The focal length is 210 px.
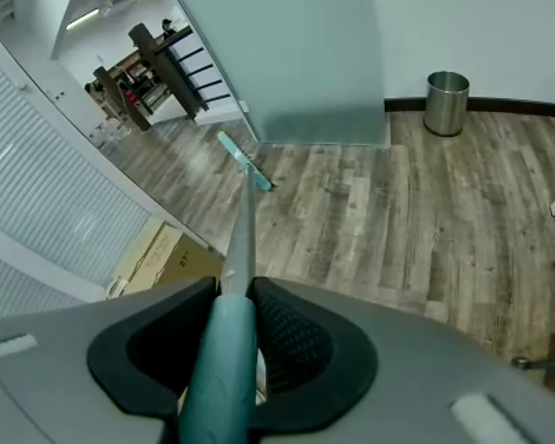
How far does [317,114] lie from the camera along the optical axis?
44.17 inches

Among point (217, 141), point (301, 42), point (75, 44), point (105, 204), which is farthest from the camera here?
point (75, 44)

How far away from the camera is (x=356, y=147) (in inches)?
47.52

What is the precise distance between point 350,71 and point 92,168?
1.23 metres

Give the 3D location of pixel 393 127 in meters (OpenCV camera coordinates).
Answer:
(0.755, -0.552, 1.176)

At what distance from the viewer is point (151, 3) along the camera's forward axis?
2.31 metres

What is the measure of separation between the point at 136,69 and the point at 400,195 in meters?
4.44

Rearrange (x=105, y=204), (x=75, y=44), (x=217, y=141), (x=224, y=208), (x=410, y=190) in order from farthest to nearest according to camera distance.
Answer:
(x=75, y=44) > (x=217, y=141) > (x=224, y=208) > (x=410, y=190) > (x=105, y=204)

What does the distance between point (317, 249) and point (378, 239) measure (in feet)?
0.90

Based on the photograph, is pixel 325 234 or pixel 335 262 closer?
pixel 335 262

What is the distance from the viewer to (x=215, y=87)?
1747 mm

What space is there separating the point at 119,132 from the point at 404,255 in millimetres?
4526

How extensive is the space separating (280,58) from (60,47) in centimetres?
503.4

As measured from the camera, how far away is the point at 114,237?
713 mm

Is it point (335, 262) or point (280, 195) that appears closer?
point (335, 262)

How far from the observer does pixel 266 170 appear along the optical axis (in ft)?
4.48

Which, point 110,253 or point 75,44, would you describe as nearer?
point 110,253

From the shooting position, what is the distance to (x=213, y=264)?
34.84 inches

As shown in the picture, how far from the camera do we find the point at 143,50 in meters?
1.39

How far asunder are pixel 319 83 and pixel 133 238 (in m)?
1.20

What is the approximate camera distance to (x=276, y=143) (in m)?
1.47

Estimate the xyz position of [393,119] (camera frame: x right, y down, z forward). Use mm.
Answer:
(787, -625, 1204)

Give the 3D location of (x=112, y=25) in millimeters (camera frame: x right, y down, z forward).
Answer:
(-3352, -4024, 2240)
